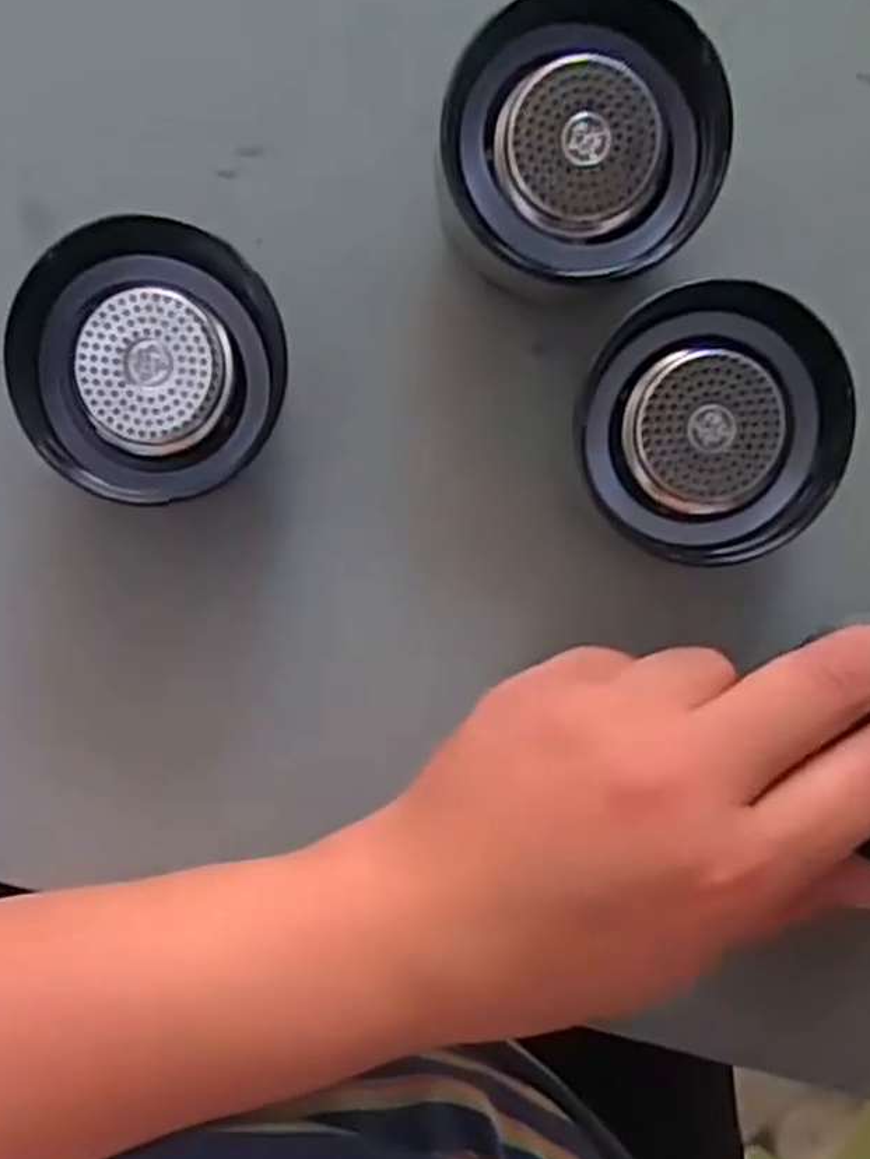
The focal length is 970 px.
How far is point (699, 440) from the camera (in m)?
0.241
